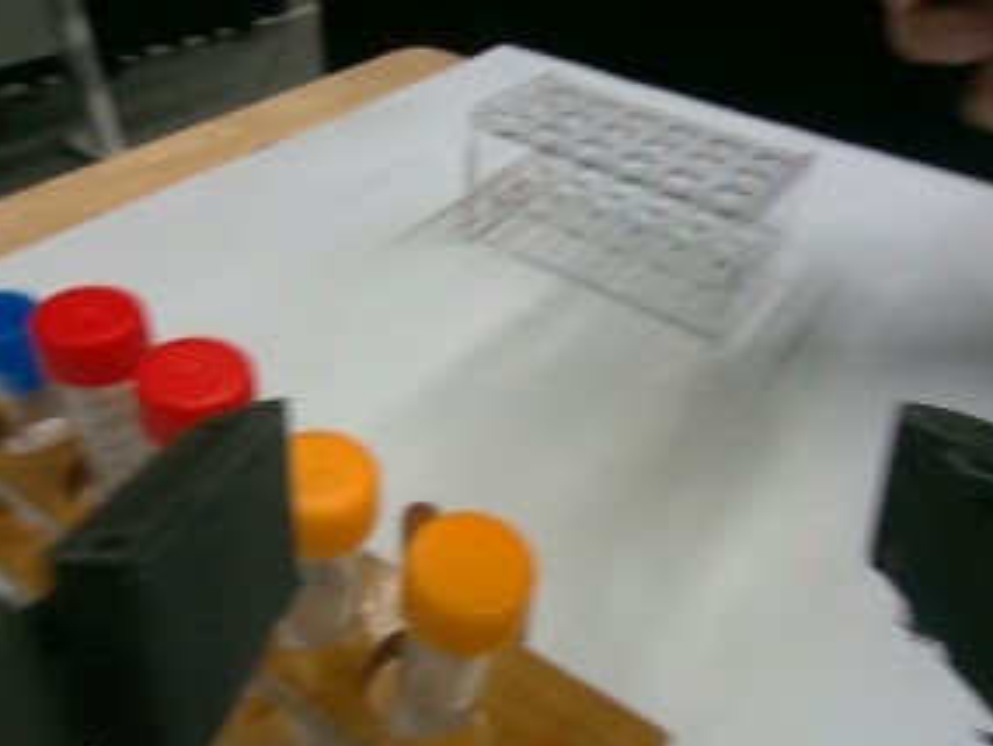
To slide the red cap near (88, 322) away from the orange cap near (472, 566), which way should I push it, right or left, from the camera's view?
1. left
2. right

1

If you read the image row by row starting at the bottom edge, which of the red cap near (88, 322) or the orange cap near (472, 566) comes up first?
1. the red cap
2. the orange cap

2

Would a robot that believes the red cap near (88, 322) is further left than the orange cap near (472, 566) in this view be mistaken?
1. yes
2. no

2

